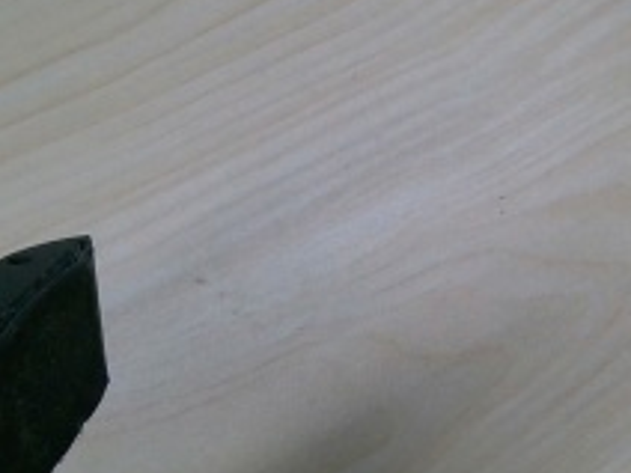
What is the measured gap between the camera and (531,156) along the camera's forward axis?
0.551ft

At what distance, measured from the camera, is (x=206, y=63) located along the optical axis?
18.7 centimetres

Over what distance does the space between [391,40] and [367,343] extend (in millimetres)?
88

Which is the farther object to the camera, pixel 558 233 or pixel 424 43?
pixel 424 43

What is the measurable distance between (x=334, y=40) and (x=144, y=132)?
5.9 centimetres

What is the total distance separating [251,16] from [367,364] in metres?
0.11

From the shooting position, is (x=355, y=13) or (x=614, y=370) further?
(x=355, y=13)

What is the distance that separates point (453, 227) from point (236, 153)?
6.1cm

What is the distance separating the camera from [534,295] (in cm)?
15.3

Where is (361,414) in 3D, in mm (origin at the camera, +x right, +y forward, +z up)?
(11, 146, -41)

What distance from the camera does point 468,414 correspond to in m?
0.14

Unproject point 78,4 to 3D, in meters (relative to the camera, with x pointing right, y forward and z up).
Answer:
(-0.071, 0.199, 0.069)

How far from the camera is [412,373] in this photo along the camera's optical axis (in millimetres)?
149

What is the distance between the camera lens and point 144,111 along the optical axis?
0.599 feet

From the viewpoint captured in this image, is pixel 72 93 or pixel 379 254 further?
pixel 72 93

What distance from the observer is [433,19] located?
187mm

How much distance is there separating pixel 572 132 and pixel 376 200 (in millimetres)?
56

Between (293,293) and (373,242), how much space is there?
0.078 ft

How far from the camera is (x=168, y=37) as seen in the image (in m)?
0.19

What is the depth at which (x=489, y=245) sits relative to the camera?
15.9 cm

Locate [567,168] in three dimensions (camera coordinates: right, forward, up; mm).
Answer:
(65, 166, 18)
